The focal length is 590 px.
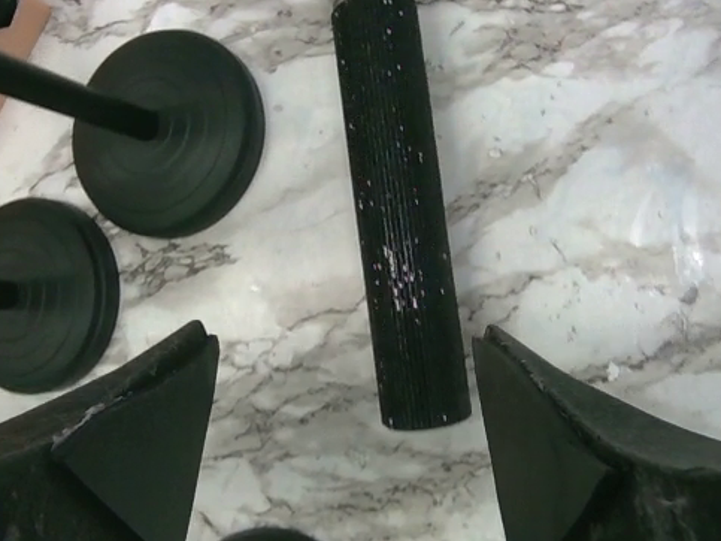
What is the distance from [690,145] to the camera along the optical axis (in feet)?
0.799

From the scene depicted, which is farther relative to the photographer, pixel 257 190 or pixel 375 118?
pixel 257 190

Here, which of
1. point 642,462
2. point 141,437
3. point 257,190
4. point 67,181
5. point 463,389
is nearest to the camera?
point 642,462

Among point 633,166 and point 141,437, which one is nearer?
point 141,437

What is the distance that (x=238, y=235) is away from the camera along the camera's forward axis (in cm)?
30.6

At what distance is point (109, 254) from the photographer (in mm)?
325

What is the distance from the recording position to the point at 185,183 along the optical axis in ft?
0.977

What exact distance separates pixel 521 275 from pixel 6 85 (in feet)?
0.736

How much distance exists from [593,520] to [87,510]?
69 mm

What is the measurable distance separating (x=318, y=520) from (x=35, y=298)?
0.634ft

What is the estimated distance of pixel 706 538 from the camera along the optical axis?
53 millimetres

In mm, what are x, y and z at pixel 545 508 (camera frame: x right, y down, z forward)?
(29, 38, 92)

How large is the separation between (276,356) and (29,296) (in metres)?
0.145

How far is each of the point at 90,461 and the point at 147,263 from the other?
253mm

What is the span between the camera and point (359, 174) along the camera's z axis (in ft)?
0.834

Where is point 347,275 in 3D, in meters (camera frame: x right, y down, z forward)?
(-0.007, 0.002, 0.286)

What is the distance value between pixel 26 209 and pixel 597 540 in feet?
1.130

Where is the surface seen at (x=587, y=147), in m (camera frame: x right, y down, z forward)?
(0.100, -0.054, 0.256)

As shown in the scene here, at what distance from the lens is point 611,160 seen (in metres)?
0.253

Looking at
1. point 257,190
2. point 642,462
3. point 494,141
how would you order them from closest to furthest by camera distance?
point 642,462
point 494,141
point 257,190

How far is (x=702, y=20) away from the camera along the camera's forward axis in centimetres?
24.4

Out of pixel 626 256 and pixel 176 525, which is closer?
pixel 176 525

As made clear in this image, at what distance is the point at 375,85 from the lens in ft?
0.815
